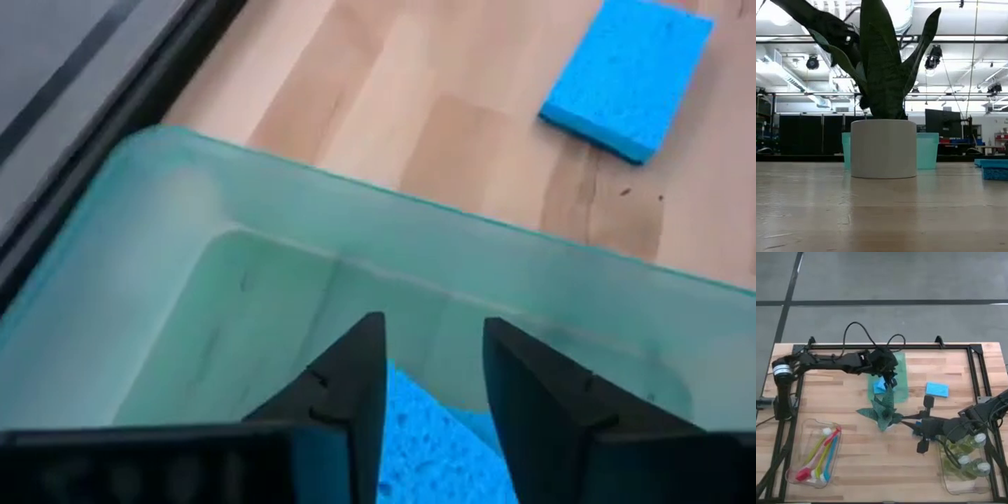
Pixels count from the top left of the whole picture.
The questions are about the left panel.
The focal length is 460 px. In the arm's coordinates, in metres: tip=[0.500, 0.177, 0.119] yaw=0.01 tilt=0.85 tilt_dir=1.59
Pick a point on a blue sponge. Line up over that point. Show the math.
Blue sponge: at (429, 436)
Where the gripper would land: (428, 403)
Error right in the picture ~ 0.000 m
Error up in the picture ~ -0.013 m
Picture right, in the arm's axes = (cos(yaw), sin(yaw)) = (cos(0.01), sin(0.01)) = (1.000, 0.010)
Picture up, in the arm's axes = (-sin(yaw), cos(yaw)) = (-0.010, 1.000)
Move = error right * picture right + error up * picture up = 0.000 * (1.000, 0.010) + (-0.013) * (-0.010, 1.000) = (0.000, -0.013) m
New position = tip + move = (0.500, 0.177) + (0.000, -0.013) = (0.500, 0.164) m
Length of the move = sqrt(0.000**2 + (-0.013)**2) = 0.013 m
Lined up to begin with (within 0.02 m)? 0.013 < 0.02, so yes
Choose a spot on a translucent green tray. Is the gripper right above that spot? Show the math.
Translucent green tray: at (298, 280)
Where the gripper would land: (428, 403)
Error right in the picture ~ -0.058 m
Error up in the picture ~ 0.056 m
Picture right, in the arm's axes = (cos(yaw), sin(yaw)) = (cos(0.01), sin(0.01)) = (1.000, 0.010)
Picture up, in the arm's axes = (-sin(yaw), cos(yaw)) = (-0.010, 1.000)
Move = error right * picture right + error up * picture up = -0.058 * (1.000, 0.010) + 0.056 * (-0.010, 1.000) = (-0.059, 0.055) m
New position = tip + move = (0.500, 0.177) + (-0.059, 0.055) = (0.441, 0.232) m
Length of the move = sqrt((-0.059)**2 + 0.055**2) = 0.081 m
Lined up (within 0.02 m)? 0.081 >= 0.02, so no
